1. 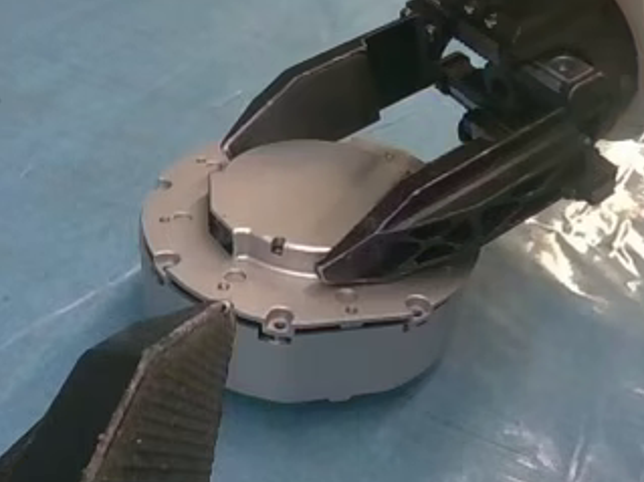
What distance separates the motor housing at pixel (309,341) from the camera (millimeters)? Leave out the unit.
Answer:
190
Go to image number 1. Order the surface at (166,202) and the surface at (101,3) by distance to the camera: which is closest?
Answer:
surface at (166,202)
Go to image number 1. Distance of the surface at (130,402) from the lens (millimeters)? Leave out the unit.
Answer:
74
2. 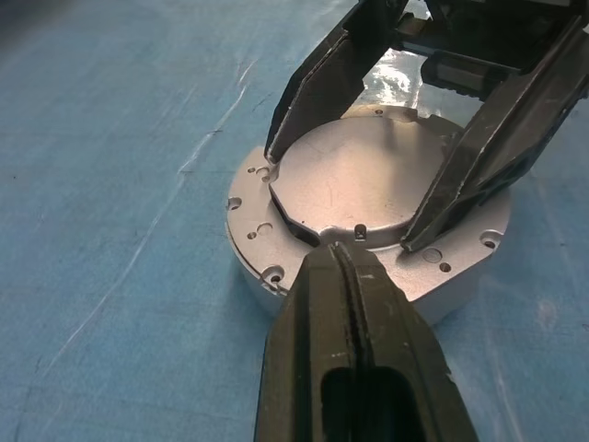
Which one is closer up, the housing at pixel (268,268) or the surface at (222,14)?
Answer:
housing at pixel (268,268)
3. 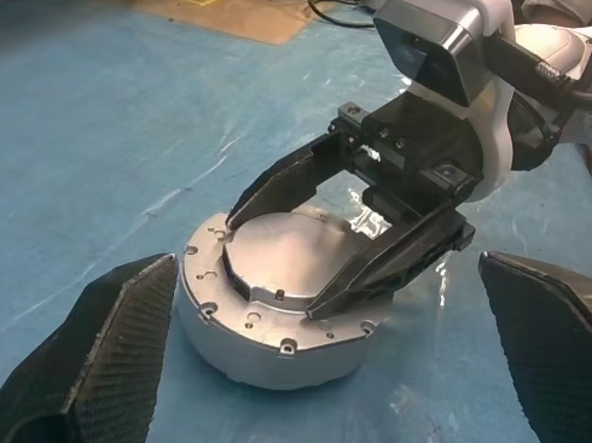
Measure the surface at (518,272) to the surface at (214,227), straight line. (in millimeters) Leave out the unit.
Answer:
155
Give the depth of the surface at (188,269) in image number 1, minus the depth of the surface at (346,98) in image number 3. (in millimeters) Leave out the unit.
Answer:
-275
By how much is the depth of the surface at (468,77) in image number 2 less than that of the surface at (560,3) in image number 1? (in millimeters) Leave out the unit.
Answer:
80
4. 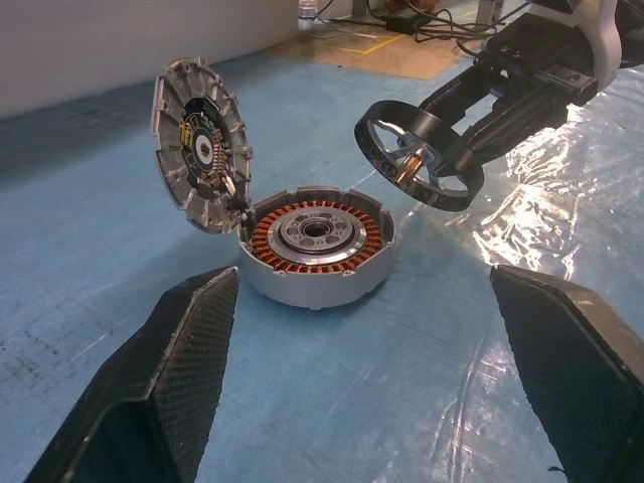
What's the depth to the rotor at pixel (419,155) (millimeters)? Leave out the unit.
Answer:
237
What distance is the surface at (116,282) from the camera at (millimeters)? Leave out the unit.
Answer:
244
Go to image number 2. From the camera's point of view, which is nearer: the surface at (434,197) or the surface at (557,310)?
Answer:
surface at (434,197)
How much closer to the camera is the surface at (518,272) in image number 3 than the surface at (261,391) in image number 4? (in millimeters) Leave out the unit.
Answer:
93
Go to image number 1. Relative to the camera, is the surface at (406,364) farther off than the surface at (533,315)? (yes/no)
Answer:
No
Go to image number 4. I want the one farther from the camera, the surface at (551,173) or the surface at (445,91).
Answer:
surface at (551,173)
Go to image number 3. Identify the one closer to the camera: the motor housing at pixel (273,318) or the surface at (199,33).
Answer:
motor housing at pixel (273,318)
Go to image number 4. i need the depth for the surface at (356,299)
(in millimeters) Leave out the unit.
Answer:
215
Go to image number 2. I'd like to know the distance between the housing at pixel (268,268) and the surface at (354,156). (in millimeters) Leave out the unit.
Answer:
49
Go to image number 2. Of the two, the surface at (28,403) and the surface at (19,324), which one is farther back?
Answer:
surface at (19,324)
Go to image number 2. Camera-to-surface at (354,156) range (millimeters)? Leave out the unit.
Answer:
124
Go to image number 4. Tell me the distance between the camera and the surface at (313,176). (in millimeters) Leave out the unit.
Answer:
346
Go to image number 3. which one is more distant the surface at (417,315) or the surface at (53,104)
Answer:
surface at (53,104)
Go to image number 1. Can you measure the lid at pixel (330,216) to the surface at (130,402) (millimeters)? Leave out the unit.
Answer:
138
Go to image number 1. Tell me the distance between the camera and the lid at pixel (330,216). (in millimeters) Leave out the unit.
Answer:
209
